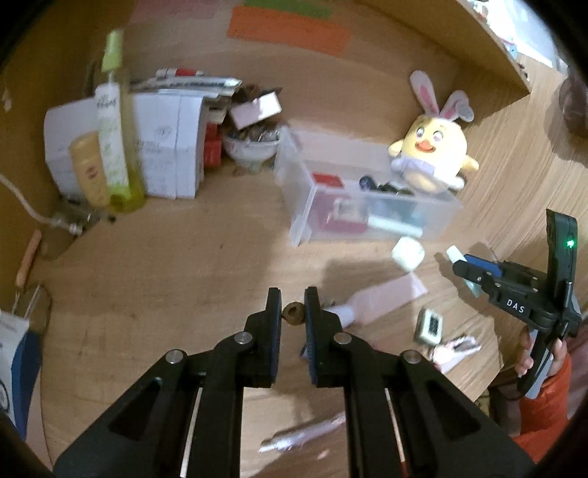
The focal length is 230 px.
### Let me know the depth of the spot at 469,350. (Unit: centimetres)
16

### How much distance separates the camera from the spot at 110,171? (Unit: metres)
0.18

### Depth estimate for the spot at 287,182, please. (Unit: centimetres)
27

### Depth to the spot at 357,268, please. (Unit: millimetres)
242

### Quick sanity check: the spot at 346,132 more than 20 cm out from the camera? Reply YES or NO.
YES

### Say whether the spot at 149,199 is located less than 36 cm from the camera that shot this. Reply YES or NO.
YES

